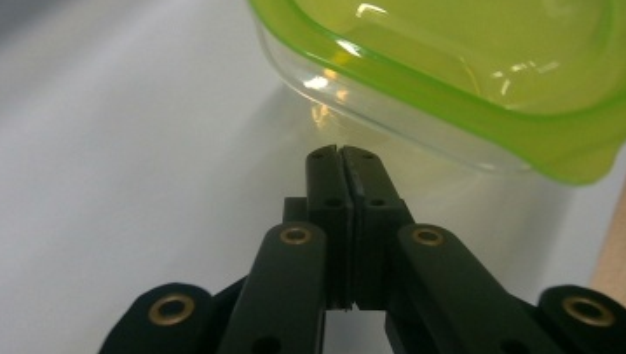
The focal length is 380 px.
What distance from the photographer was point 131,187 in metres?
0.12

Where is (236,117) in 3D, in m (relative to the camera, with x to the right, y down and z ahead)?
(-0.027, -0.021, 0.133)

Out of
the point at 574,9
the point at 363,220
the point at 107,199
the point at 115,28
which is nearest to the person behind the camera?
the point at 363,220

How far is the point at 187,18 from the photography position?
14.9cm

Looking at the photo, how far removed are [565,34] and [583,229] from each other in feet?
0.30

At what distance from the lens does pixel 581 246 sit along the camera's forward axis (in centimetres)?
12.8

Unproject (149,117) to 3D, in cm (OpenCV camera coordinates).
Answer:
(-5.6, -2.0, 12.9)

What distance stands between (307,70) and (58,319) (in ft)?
0.35

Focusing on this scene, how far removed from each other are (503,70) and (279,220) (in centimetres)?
11.3

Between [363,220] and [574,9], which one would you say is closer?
[363,220]

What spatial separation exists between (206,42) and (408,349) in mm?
126

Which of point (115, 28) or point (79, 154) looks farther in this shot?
point (115, 28)

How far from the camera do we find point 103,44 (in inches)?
5.47

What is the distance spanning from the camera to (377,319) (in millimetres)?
104

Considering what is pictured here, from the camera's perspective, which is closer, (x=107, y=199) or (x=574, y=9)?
(x=107, y=199)

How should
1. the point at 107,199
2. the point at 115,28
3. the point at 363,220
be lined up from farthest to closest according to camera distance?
1. the point at 115,28
2. the point at 107,199
3. the point at 363,220

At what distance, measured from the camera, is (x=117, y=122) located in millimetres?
127

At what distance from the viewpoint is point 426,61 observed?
0.15 m

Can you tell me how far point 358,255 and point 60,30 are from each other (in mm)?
136

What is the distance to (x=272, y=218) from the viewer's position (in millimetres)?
119

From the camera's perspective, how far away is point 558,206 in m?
0.13

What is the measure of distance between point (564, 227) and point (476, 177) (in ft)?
0.12

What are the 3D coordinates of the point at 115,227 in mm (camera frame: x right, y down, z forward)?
(-59, 15, 112)
